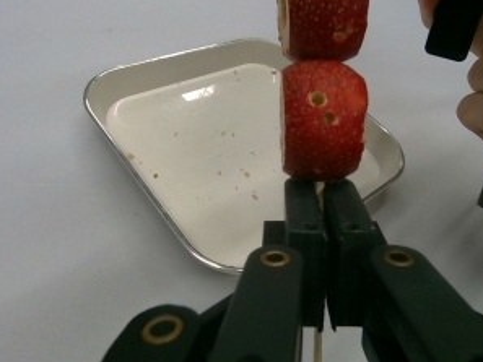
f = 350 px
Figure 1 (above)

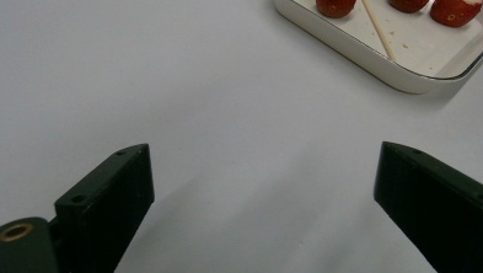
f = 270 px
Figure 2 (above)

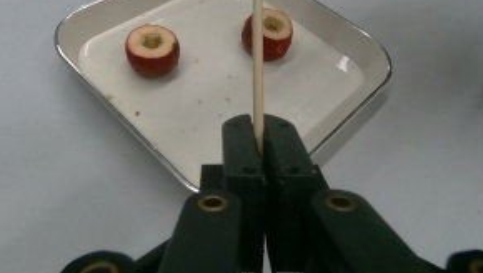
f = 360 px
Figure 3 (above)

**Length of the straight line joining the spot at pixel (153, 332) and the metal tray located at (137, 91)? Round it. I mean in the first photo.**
0.19 meters

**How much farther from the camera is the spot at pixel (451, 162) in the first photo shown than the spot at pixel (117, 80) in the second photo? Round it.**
0.09 meters

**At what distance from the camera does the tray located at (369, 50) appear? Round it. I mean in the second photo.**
0.16 meters

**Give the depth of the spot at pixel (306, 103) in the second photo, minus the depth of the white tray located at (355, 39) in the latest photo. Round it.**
-0.07 meters

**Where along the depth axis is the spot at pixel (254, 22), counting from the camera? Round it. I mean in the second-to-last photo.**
0.20 meters

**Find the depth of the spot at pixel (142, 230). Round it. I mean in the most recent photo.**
0.15 meters

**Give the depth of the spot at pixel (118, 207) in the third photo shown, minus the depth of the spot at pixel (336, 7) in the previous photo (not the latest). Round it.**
-0.04 meters

